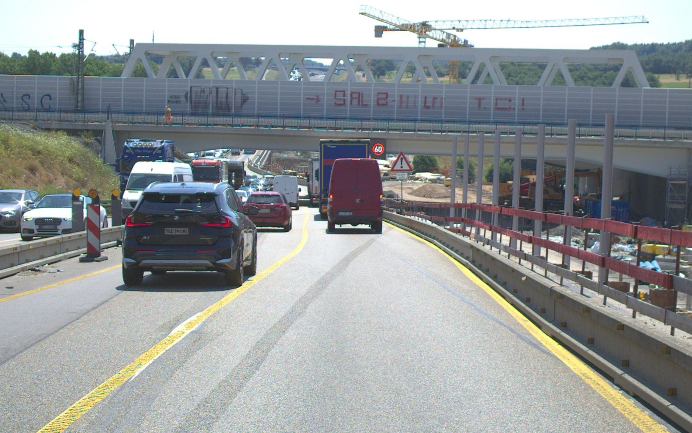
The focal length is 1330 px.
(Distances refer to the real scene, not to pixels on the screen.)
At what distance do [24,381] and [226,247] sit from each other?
9175mm

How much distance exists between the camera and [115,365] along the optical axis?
11.1 meters

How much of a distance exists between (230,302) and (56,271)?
6.91 m

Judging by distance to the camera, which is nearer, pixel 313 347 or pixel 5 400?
pixel 5 400

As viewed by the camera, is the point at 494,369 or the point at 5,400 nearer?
the point at 5,400

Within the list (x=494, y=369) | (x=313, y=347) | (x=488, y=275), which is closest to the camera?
(x=494, y=369)

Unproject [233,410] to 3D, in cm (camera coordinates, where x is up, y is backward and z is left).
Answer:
(-132, -914, 77)

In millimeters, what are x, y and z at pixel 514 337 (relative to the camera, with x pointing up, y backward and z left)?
(-1247, -13907, -1754)

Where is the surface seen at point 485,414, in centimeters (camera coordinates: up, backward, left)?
(-135, -919, -96)

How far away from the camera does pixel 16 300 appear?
58.2 feet

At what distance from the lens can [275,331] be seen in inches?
554

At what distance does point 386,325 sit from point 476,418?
19.4ft

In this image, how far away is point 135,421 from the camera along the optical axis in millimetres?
8607

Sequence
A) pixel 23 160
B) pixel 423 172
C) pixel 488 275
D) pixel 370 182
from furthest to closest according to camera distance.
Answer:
pixel 23 160 → pixel 423 172 → pixel 370 182 → pixel 488 275

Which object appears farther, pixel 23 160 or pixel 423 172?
pixel 23 160

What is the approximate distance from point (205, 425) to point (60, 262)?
18082 mm

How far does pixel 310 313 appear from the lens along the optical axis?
52.8 feet

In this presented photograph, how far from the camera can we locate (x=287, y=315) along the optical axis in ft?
52.1

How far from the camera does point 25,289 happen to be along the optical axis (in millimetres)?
19126

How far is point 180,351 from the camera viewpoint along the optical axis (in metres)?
12.3

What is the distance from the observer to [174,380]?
10.5 metres

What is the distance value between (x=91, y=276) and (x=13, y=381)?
1203 cm

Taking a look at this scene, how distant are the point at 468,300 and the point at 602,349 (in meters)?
6.44
